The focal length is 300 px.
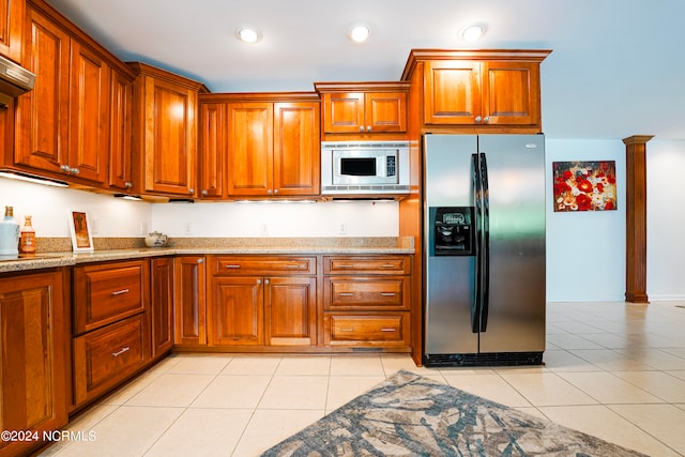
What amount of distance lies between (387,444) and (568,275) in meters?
4.60

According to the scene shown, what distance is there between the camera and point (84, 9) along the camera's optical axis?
6.65 feet

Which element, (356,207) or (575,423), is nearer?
(575,423)

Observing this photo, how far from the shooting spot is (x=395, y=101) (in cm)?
282

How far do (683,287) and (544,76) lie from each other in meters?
4.53

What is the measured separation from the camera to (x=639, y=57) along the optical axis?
2.64 meters

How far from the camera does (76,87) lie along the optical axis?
6.64ft

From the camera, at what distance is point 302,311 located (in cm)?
265

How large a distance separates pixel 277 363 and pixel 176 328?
3.11 feet

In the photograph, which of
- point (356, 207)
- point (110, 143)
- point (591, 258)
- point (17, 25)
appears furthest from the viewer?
point (591, 258)

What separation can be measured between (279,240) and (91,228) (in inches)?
63.4

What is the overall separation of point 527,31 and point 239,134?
256 centimetres

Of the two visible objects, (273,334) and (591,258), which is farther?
(591,258)

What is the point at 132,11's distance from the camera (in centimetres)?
204

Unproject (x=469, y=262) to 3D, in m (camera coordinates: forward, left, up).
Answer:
(2.35, -0.98, -0.27)

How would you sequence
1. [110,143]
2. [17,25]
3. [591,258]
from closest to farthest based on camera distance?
[17,25] → [110,143] → [591,258]

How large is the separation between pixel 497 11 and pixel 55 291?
3.11 metres

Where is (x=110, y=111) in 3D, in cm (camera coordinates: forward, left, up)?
(235, 179, 90)

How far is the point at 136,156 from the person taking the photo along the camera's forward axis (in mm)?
2570

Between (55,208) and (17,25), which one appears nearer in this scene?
(17,25)

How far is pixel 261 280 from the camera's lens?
8.68 feet

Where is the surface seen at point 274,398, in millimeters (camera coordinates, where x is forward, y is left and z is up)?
(1945, 436, -1091)

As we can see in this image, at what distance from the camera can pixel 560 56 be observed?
8.53 ft
